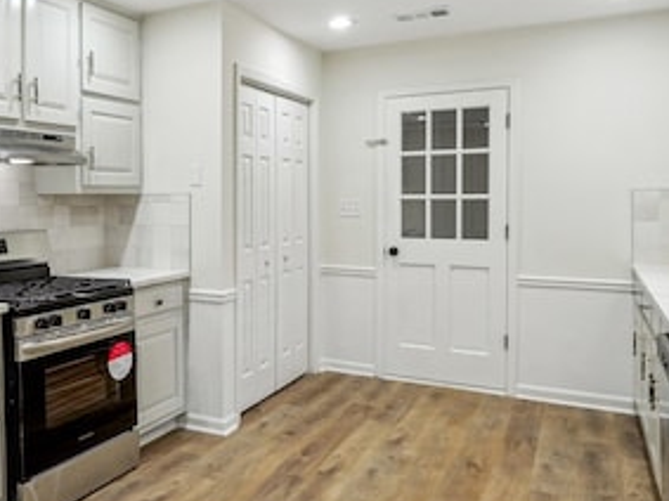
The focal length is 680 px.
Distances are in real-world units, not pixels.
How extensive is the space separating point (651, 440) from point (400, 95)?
259cm

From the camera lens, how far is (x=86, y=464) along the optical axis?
295 cm

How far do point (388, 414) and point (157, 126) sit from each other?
224cm

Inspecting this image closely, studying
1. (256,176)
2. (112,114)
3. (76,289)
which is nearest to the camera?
(76,289)

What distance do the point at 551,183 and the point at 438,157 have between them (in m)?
0.72

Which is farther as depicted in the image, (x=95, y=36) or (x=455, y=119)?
(x=455, y=119)

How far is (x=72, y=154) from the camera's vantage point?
3.14 meters

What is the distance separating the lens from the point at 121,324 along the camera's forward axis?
10.5 ft

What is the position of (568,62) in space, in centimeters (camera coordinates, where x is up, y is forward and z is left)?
(121, 466, -143)

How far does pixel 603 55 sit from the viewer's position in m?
4.60

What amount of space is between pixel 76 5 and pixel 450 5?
6.99 ft

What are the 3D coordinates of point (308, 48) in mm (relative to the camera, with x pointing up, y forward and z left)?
(1458, 4888, 207)

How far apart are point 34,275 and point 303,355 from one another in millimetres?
2334

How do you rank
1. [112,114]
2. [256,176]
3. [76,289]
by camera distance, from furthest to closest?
1. [256,176]
2. [112,114]
3. [76,289]

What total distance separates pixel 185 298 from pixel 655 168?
292cm

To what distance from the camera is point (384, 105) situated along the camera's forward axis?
5021 mm

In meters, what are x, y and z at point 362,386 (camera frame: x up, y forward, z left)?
(-0.93, 4.98, -0.15)

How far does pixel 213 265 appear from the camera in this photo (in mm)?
3775

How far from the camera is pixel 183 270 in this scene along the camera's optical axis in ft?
12.5

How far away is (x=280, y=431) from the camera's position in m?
3.99

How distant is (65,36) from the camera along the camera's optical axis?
127 inches

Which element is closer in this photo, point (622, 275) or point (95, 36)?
point (95, 36)
